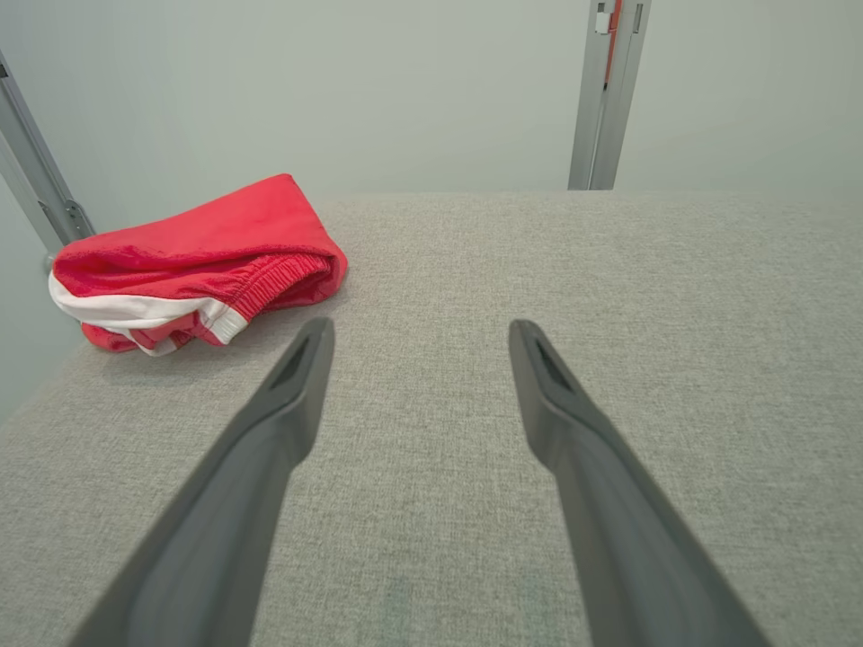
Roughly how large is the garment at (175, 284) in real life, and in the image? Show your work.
True span ≈ 14.2 cm
Edges: (75, 317), (327, 235)
Span in pixels = √((327 - 75)² + (317 - 235)²) = 265 px
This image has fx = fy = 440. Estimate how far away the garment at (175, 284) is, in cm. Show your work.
Depth = focal length × true span / span in pixels = 440 × 14.2 / 265 = 23.6 cm
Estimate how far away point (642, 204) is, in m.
0.38
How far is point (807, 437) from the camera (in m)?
0.18
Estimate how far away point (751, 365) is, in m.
0.21
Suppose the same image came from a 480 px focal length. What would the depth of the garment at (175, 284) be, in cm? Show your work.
Depth = focal length × true span / span in pixels = 480 × 14.2 / 265 = 25.7 cm
